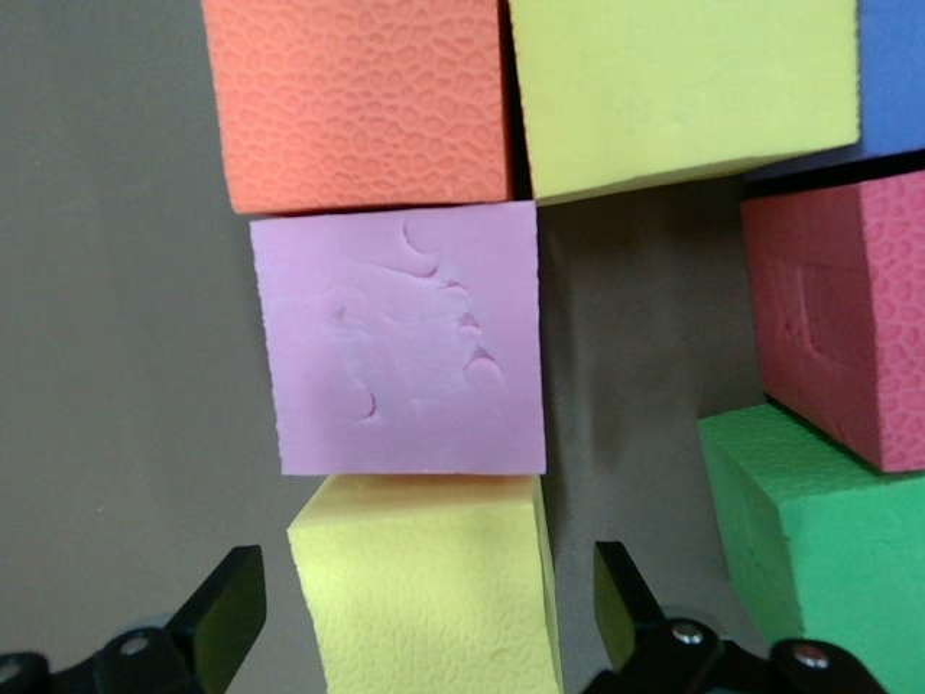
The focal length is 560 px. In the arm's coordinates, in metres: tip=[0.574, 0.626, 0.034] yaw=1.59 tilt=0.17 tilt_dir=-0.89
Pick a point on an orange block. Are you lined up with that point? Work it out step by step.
Orange block: at (354, 101)
Going straight down, the gripper lands at: (429, 553)
Offset right in the image ≈ -0.007 m
Offset up in the image ≈ 0.118 m
Image right, in the arm's axes = (cos(yaw), sin(yaw)) = (cos(1.59), sin(1.59)) = (-0.019, 1.000)
Image up, in the arm's axes = (-sin(yaw), cos(yaw)) = (-1.000, -0.019)
Move = offset right × image right + offset up × image up = -0.007 × (-0.019, 1.000) + 0.118 × (-1.000, -0.019) = (-0.118, -0.009) m
Target = tip + move = (0.574, 0.626) + (-0.118, -0.009) = (0.456, 0.617) m
Length of the move = √((-0.118)² + (-0.009)²) = 0.118 m
Lined up (within 0.02 m)? 0.118 ≥ 0.02, so no
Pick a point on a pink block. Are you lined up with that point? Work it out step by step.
Pink block: at (402, 314)
Going straight down, the gripper lands at: (429, 553)
Offset right in the image ≈ 0.001 m
Offset up in the image ≈ 0.075 m
Image right, in the arm's axes = (cos(yaw), sin(yaw)) = (cos(1.59), sin(1.59)) = (-0.019, 1.000)
Image up, in the arm's axes = (-sin(yaw), cos(yaw)) = (-1.000, -0.019)
Move = offset right × image right + offset up × image up = 0.001 × (-0.019, 1.000) + 0.075 × (-1.000, -0.019) = (-0.075, 0.000) m
Target = tip + move = (0.574, 0.626) + (-0.075, 0.000) = (0.499, 0.626) m
Length of the move = √((-0.075)² + 0.000²) = 0.075 m
Lined up (within 0.02 m)? 0.075 ≥ 0.02, so no
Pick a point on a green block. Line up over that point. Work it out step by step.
Green block: at (824, 531)
Going straight down, the gripper lands at: (429, 553)
Offset right in the image ≈ 0.093 m
Offset up in the image ≈ 0.029 m
Image right, in the arm's axes = (cos(yaw), sin(yaw)) = (cos(1.59), sin(1.59)) = (-0.019, 1.000)
Image up, in the arm's axes = (-sin(yaw), cos(yaw)) = (-1.000, -0.019)
Move = offset right × image right + offset up × image up = 0.093 × (-0.019, 1.000) + 0.029 × (-1.000, -0.019) = (-0.031, 0.092) m
Target = tip + move = (0.574, 0.626) + (-0.031, 0.092) = (0.543, 0.718) m
Length of the move = √((-0.031)² + 0.092²) = 0.097 m
Lined up to begin with (within 0.02 m)? 0.097 ≥ 0.02, so no
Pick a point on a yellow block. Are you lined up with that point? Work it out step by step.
Yellow block: at (646, 93)
Going straight down, the gripper lands at: (429, 553)
Offset right in the image ≈ 0.050 m
Offset up in the image ≈ 0.118 m
Image right, in the arm's axes = (cos(yaw), sin(yaw)) = (cos(1.59), sin(1.59)) = (-0.019, 1.000)
Image up, in the arm's axes = (-sin(yaw), cos(yaw)) = (-1.000, -0.019)
Move = offset right × image right + offset up × image up = 0.050 × (-0.019, 1.000) + 0.118 × (-1.000, -0.019) = (-0.119, 0.048) m
Target = tip + move = (0.574, 0.626) + (-0.119, 0.048) = (0.455, 0.674) m
Length of the move = √((-0.119)² + 0.048²) = 0.128 m
Lined up (within 0.02 m)? 0.128 ≥ 0.02, so no
